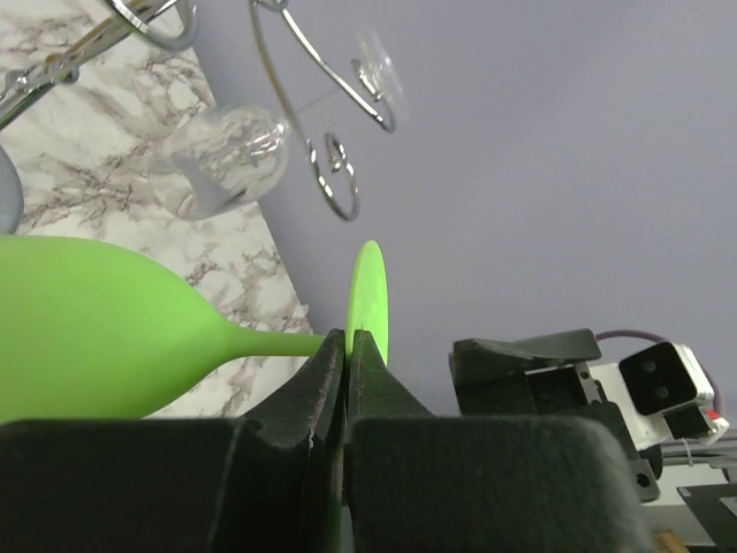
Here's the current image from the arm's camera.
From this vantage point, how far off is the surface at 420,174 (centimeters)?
67.1 cm
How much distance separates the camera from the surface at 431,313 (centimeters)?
75.0 cm
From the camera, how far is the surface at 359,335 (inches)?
5.3 in
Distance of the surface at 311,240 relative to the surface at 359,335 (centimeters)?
64.0 cm
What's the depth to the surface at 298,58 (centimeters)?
66.3 cm
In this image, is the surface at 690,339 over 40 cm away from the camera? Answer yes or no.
Yes
